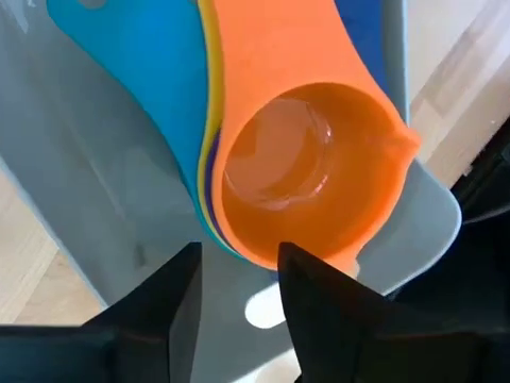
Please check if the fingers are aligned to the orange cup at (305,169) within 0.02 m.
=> No.
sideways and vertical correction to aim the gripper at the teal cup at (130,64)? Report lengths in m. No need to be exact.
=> left 0.03 and up 0.06
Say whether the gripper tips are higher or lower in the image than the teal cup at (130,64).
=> Lower.
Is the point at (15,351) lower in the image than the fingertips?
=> Yes.
